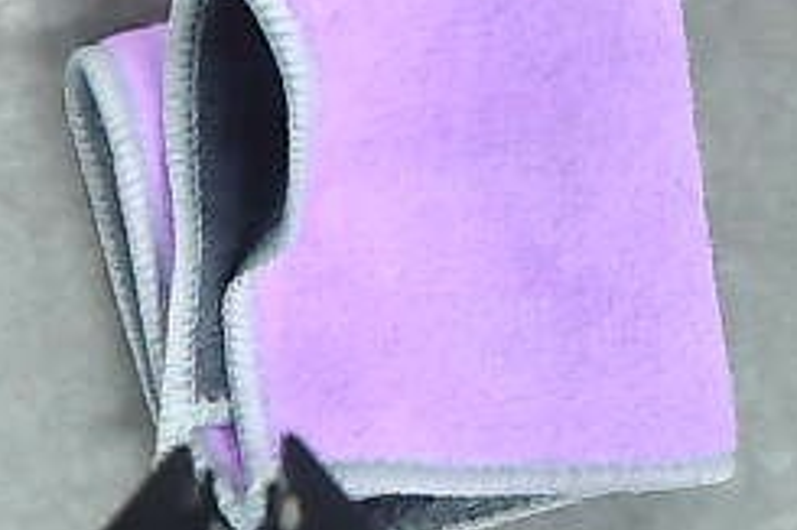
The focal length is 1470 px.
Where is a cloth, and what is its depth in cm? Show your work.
Location: (391, 170)
Opposite edges: (108, 263), (702, 187)
Size in pixels = sqrt((702 - 108)^2 + (263 - 187)^2) = 599 px
Real size ≈ 13.3 cm
Distance = focal length * real size / size in pixels = 1470 * 13.3 / 599 = 32.6 cm
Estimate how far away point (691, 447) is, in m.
0.319
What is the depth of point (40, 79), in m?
0.308
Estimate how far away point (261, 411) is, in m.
0.292
